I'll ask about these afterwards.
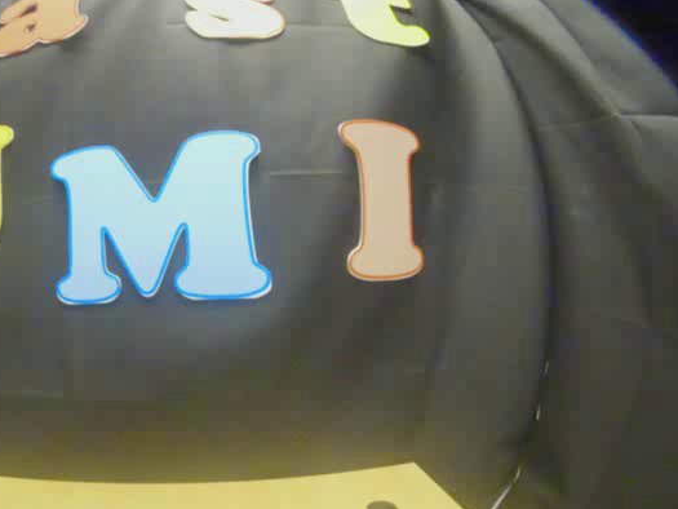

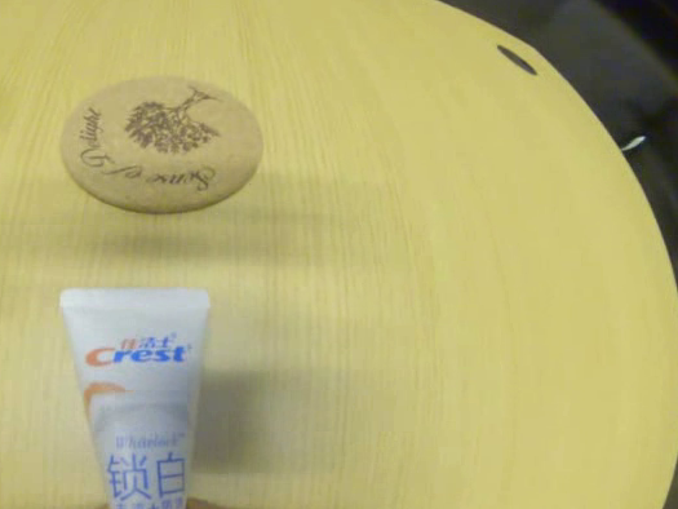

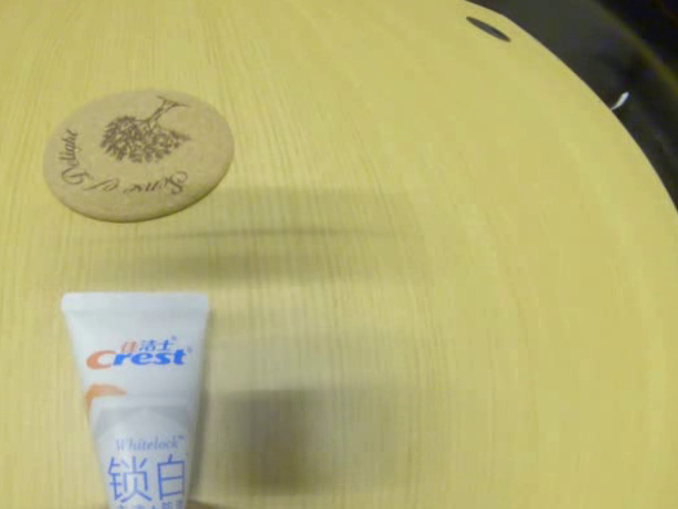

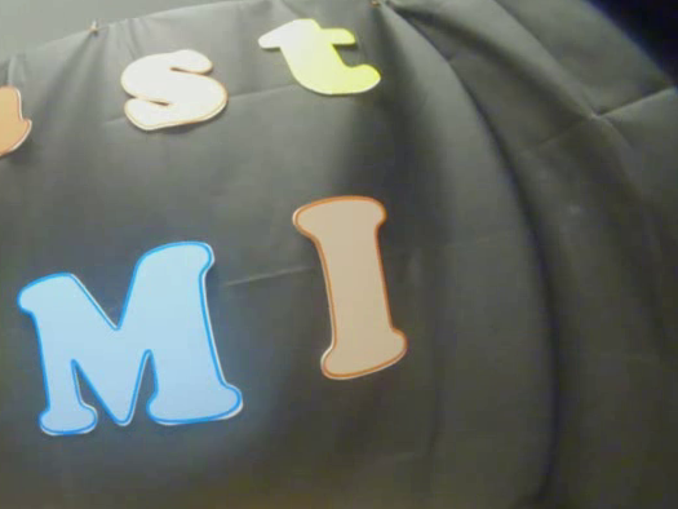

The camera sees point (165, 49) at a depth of 71.1 centimetres.
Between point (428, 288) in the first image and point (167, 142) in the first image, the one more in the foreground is point (167, 142) in the first image.
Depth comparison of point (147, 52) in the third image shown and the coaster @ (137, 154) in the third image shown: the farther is point (147, 52) in the third image shown.
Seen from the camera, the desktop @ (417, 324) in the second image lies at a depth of 20.2 centimetres.
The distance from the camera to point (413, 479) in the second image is 16.9 centimetres.
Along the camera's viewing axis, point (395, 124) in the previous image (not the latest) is 26.2 centimetres out.
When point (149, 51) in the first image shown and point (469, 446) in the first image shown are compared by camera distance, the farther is point (469, 446) in the first image shown.
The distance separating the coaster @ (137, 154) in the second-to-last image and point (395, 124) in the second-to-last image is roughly 16.1 centimetres.
